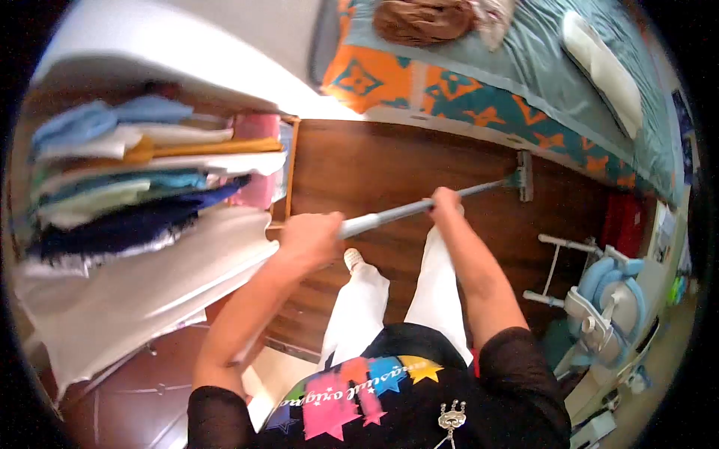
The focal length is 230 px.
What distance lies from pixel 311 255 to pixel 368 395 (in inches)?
7.73

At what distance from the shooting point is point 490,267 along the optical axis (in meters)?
0.31

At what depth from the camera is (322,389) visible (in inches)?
8.85

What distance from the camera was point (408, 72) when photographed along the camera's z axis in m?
0.56

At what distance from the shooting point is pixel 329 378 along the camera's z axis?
249 millimetres

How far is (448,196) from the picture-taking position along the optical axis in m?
0.48

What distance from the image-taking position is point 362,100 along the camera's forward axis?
706mm

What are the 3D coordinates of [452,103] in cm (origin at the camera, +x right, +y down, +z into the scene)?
(32.6, -40.1, 63.5)

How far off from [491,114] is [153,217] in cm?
103.9

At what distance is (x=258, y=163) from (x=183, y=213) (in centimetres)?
42.0

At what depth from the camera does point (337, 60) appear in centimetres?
58.5

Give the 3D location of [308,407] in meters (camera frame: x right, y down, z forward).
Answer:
(-0.050, 0.203, 0.193)

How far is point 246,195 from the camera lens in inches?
42.96

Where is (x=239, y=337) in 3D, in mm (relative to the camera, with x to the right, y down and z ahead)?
(-147, 145, 244)

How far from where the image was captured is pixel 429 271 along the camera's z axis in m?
0.77

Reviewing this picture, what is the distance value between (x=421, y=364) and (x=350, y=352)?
17.77 inches
